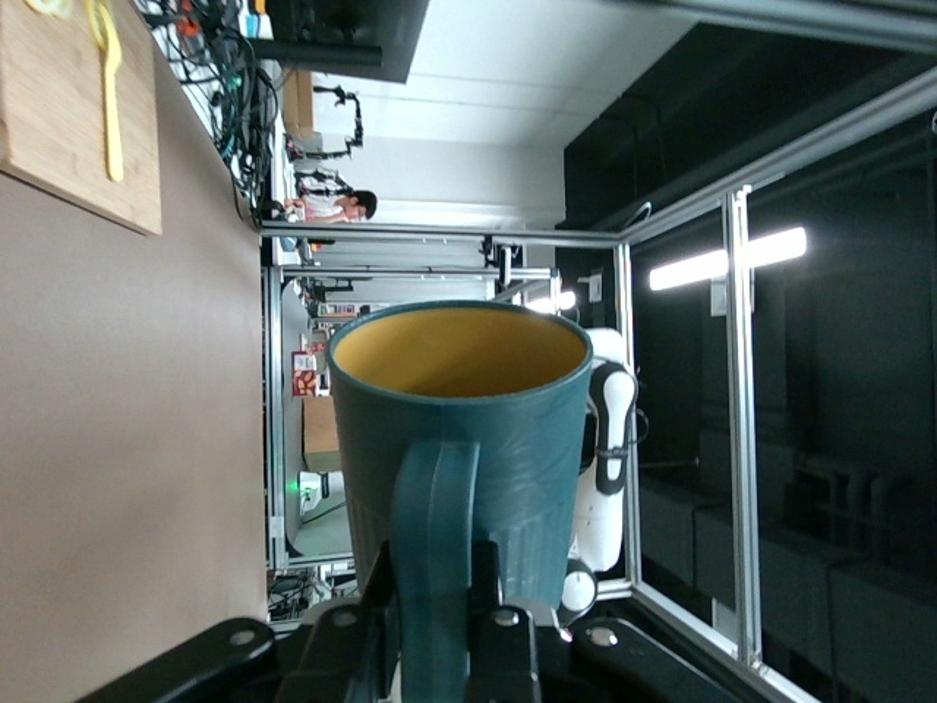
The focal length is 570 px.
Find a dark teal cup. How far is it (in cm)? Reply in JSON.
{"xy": [463, 374], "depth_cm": 20.4}
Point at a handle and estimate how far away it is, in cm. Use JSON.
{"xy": [434, 491], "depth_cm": 12.3}
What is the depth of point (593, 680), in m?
0.104
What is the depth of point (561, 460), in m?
0.146
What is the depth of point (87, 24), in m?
0.499
